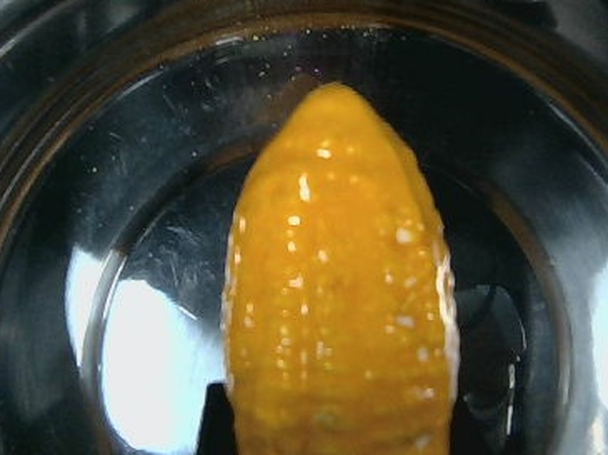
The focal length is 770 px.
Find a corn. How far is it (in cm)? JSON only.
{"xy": [338, 310], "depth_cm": 11.4}
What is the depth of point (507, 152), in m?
0.203
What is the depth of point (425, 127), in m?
0.207
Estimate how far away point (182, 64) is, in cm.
19.2
